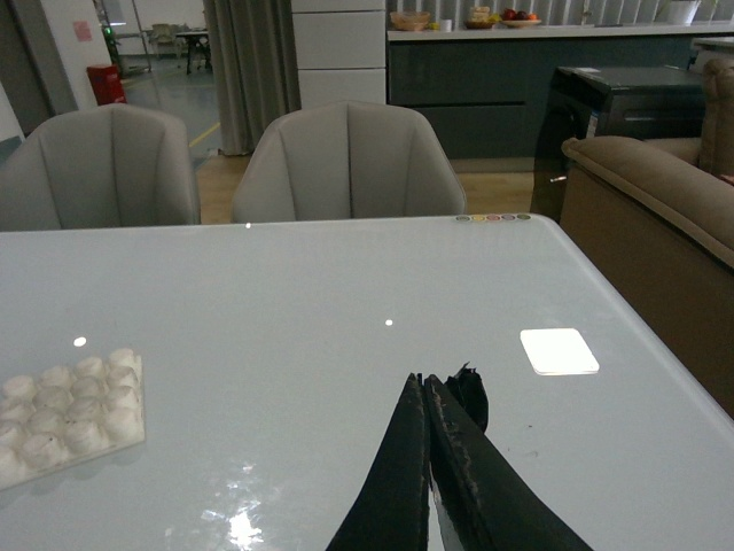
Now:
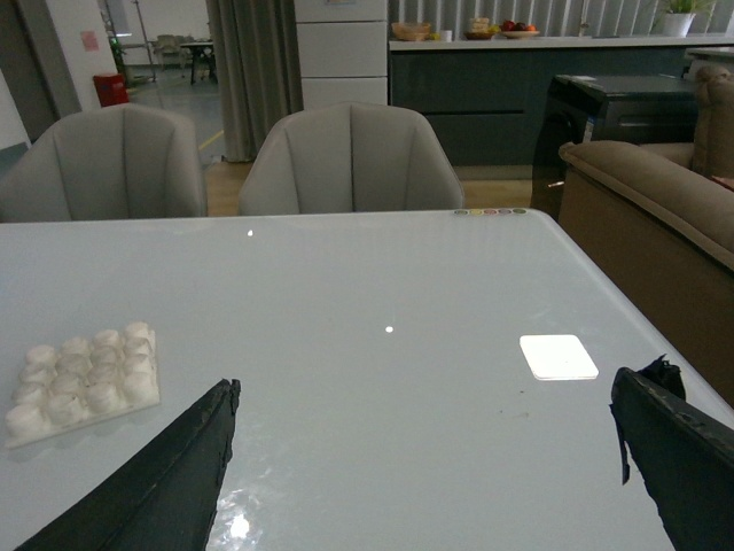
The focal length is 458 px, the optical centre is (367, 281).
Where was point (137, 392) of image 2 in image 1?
[120, 430]
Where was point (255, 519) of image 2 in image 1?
out of view
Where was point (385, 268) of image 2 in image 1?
[384, 281]
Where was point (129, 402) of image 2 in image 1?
[111, 441]
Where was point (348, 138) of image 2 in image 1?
[344, 139]
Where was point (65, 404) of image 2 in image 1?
[42, 446]
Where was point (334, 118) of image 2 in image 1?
[330, 119]
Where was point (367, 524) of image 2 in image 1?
out of view
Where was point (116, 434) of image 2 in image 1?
[97, 477]
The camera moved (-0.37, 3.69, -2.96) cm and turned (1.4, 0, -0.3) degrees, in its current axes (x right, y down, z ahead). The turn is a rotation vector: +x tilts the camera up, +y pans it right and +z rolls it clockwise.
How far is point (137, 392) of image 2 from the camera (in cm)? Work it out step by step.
Same point in image 1: (120, 430)
Lens distortion: small
Without the rotation = (120, 430) rotated by (-1.4, 0, 0.3) degrees = (117, 441)
Disparity in y = 441 - 392 = 49 px
Pixels from centre = 441 - 281 = 160 px
Depth = (focal length * move down - pixels from centre * move ahead) / disparity = (458 * 3.69 - 160 * (-2.96)) / 49 = (1690.02 - (-473.6)) / 49 = 2163.62 / 49 = 44.2 cm
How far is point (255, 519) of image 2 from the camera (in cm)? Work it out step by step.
Same point in image 1: out of view, so can't triangulate
Depth by eye ≈ 35.0 cm
